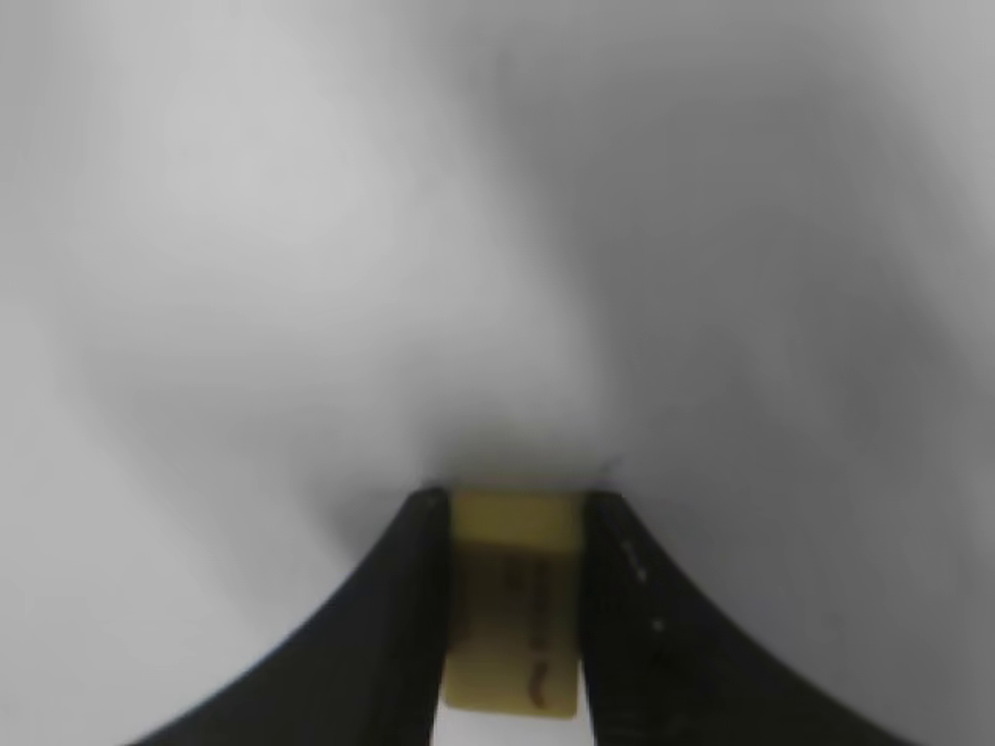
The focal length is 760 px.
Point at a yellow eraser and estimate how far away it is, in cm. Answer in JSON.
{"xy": [513, 597], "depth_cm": 11.1}
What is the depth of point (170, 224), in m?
0.113
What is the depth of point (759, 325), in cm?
11.3
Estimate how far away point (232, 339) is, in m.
0.119
